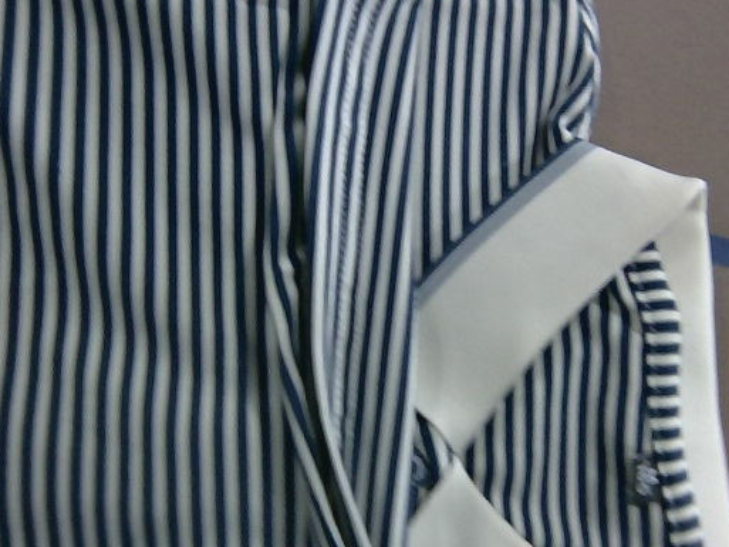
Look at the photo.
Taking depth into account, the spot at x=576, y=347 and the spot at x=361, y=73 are 0.119 m apart.
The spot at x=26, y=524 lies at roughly 0.207 m from the camera.
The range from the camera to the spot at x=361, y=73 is 0.218 m.
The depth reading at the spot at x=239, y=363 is 0.214 m.
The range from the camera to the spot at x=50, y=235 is 0.210 m.
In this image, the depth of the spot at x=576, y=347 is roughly 0.226 m.
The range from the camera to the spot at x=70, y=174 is 0.208 m.
